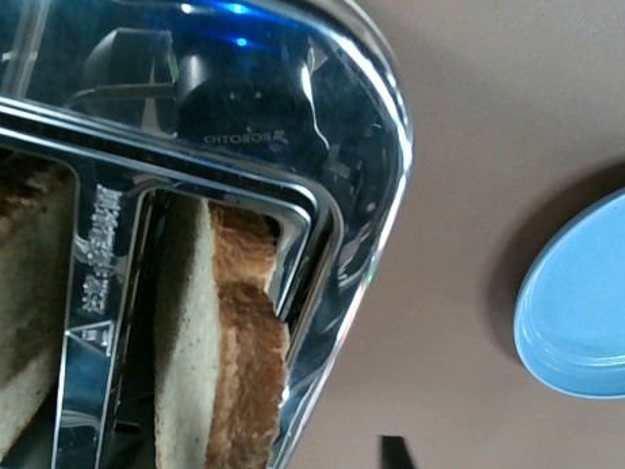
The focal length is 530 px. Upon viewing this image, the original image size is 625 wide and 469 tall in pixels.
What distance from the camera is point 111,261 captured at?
0.456 feet

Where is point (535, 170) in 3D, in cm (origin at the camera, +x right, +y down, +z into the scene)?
(14.1, -4.0, 33.7)

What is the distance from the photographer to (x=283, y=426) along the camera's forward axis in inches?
7.18

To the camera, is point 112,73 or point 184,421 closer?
point 112,73

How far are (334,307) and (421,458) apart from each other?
390mm

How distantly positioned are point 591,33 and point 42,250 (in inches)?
11.75

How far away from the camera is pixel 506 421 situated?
462 mm

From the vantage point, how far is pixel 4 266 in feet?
0.450

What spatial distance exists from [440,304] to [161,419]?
0.260 metres

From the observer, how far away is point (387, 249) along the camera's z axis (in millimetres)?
359

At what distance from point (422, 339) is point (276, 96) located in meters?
0.321

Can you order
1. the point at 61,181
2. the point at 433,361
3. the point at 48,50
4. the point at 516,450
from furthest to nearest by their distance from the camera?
1. the point at 516,450
2. the point at 433,361
3. the point at 61,181
4. the point at 48,50

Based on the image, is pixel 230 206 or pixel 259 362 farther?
pixel 230 206

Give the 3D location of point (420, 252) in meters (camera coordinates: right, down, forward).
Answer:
(0.074, 0.012, 0.362)

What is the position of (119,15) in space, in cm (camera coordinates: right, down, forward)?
(-4.0, -4.5, 10.8)

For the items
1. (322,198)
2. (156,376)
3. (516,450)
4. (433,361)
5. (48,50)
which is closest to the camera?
(48,50)

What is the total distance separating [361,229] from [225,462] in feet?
0.220

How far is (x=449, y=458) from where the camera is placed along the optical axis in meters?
0.485

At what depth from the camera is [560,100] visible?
12.39 inches

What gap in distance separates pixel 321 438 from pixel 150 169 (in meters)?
0.389

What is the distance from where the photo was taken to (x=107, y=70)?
4.46 inches

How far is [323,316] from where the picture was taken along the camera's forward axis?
0.155 m

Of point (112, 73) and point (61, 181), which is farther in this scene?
point (61, 181)
